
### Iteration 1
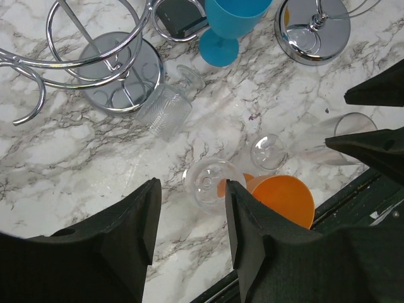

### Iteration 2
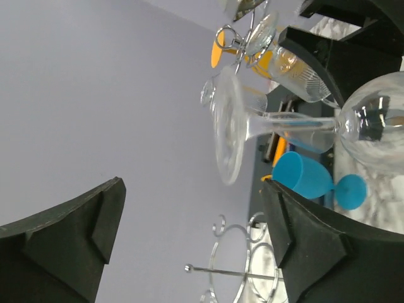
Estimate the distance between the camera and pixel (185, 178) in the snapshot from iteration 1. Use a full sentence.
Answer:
The distance from the camera to pixel (185, 178) in the snapshot from iteration 1 is 44 centimetres.
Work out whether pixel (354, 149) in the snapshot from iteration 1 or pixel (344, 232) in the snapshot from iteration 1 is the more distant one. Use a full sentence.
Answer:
Looking at pixel (354, 149) in the snapshot from iteration 1 and pixel (344, 232) in the snapshot from iteration 1, the one further back is pixel (354, 149) in the snapshot from iteration 1.
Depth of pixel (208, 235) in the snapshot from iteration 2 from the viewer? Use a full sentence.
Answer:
The z-distance from the camera to pixel (208, 235) in the snapshot from iteration 2 is 75 centimetres.
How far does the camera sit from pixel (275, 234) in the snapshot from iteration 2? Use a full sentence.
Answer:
The distance between the camera and pixel (275, 234) in the snapshot from iteration 2 comes out to 13 centimetres.
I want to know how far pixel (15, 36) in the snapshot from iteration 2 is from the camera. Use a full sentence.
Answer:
The photo places pixel (15, 36) in the snapshot from iteration 2 at a depth of 69 centimetres.
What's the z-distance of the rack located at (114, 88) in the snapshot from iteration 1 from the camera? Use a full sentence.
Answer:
Measured from the camera, the rack located at (114, 88) in the snapshot from iteration 1 is 41 centimetres away.
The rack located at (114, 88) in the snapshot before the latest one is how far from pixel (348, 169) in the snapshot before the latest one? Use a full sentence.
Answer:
The distance from pixel (348, 169) in the snapshot before the latest one to the rack located at (114, 88) in the snapshot before the latest one is 46 centimetres.
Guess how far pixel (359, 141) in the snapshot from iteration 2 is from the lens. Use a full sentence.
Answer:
Measured from the camera, pixel (359, 141) in the snapshot from iteration 2 is 15 centimetres away.
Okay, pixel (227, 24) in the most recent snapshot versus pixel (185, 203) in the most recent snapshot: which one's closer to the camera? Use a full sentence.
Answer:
Between pixel (227, 24) in the most recent snapshot and pixel (185, 203) in the most recent snapshot, the one closer to the camera is pixel (185, 203) in the most recent snapshot.
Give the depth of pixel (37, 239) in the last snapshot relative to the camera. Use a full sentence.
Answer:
The z-distance from the camera to pixel (37, 239) in the last snapshot is 7 centimetres.
